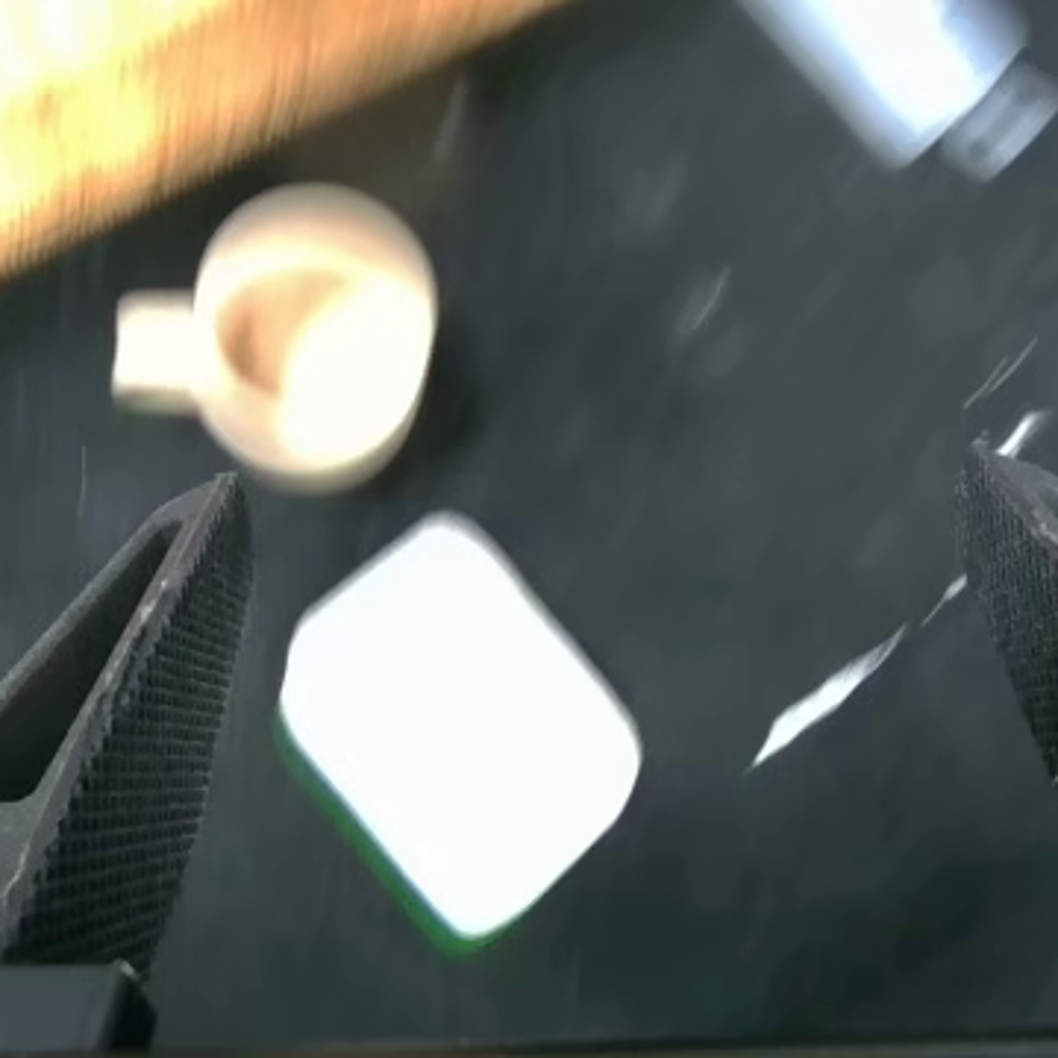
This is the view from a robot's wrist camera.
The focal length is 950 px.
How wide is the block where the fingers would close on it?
9.1 centimeters
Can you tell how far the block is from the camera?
Looks like 23.6 centimeters.
